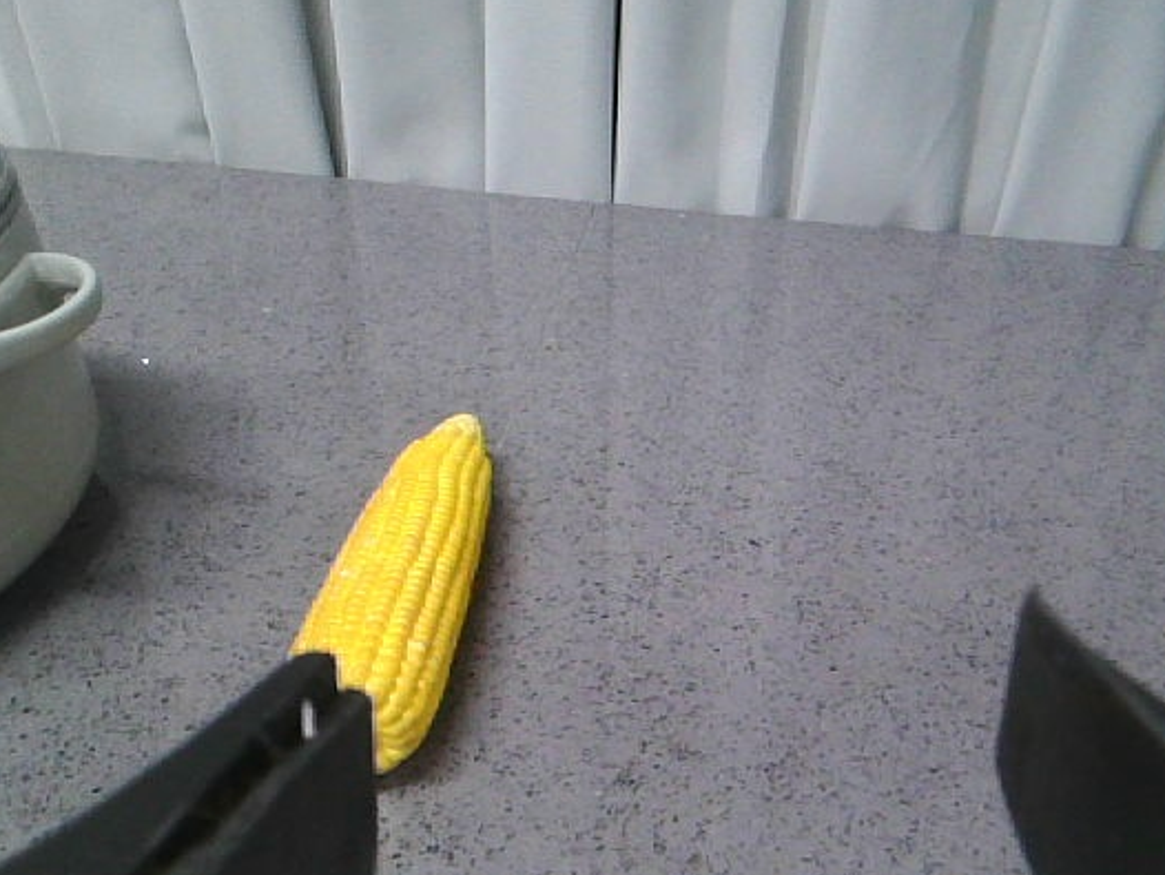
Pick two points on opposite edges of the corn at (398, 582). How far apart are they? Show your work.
True size ~ 5.0 cm
Opposite edges: (337, 554), (468, 614)
Size in pixels = sqrt((468 - 337)**2 + (614 - 554)**2) = 144 px
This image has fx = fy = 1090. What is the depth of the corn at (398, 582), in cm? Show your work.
Depth = focal length * true size / size in pixels = 1090 * 5.0 / 144 = 37.8 cm
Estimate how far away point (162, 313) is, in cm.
60.7
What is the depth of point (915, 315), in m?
0.657
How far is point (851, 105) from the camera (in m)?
0.722
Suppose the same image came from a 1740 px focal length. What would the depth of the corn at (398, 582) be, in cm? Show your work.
Depth = focal length * true size / size in pixels = 1740 * 5.0 / 144 = 60.4 cm
